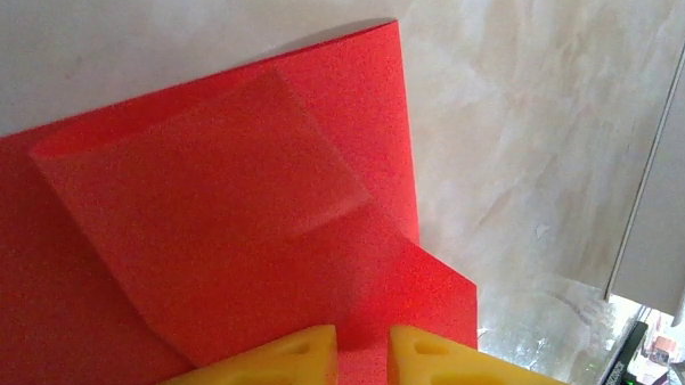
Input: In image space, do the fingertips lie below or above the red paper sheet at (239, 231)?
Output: below
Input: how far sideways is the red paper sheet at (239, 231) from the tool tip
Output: left: 1.9 cm
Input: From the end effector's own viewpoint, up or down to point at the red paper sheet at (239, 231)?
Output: up
